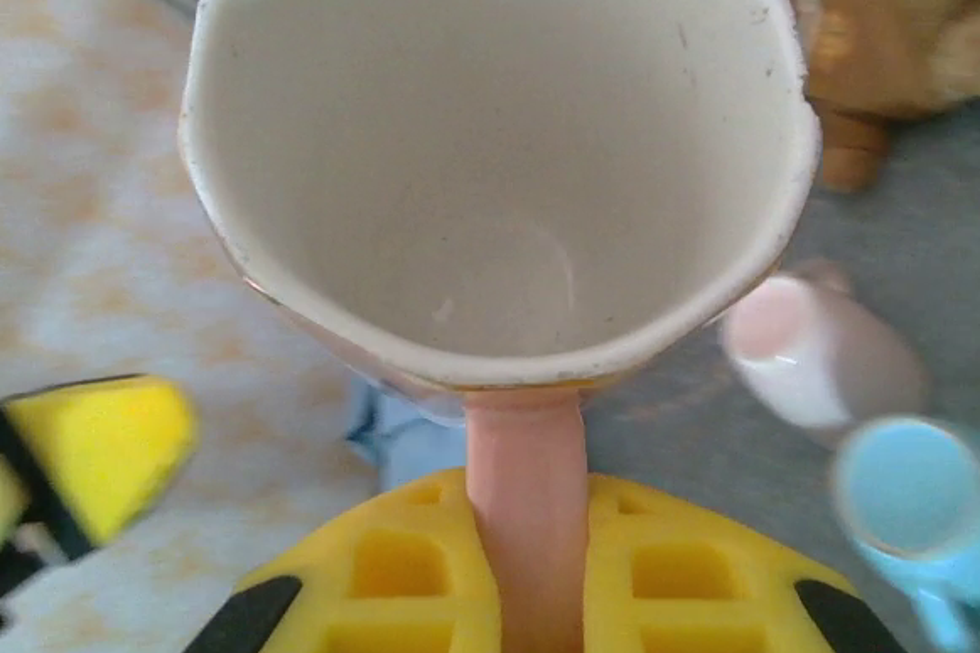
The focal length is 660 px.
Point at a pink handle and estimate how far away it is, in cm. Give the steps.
Location: (527, 473)
Edges: (479, 530), (585, 524)
Apparent size = √((585 − 479)² + (530 − 524)²) = 106 px
Actual size ≈ 1.2 cm
Depth = focal length × actual size / apparent size = 660 × 1.2 / 106 = 7.5 cm
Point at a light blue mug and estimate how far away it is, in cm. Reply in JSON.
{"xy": [953, 517], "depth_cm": 24.5}
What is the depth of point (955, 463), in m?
0.253
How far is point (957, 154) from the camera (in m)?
0.428
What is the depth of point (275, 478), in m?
0.739
